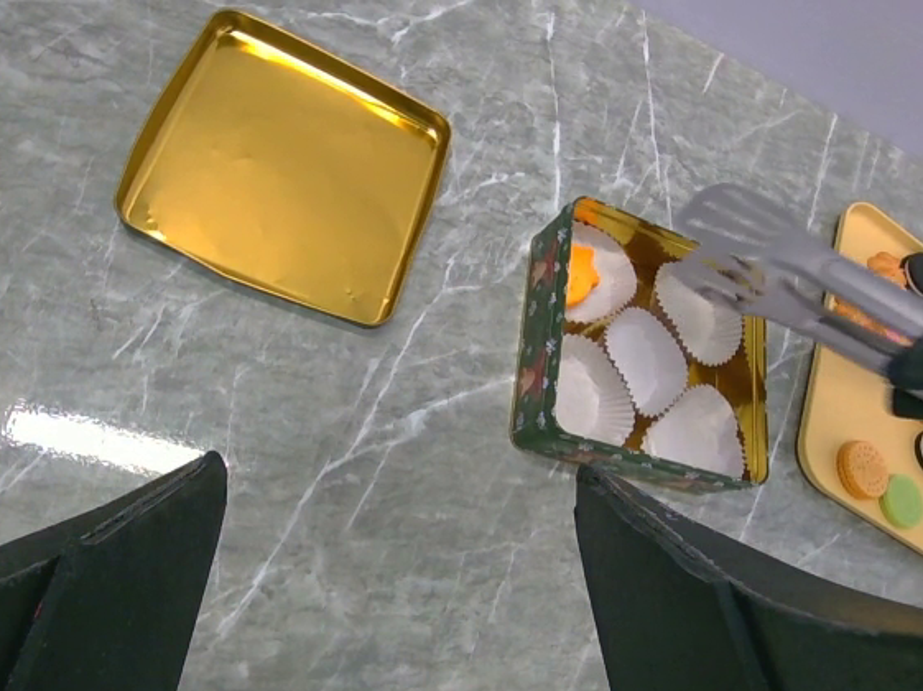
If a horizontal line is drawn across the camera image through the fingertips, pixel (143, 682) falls below it.
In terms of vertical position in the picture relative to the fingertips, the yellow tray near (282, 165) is further up.
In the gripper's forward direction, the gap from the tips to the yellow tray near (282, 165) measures 0.30 m.
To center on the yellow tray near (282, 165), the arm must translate left.
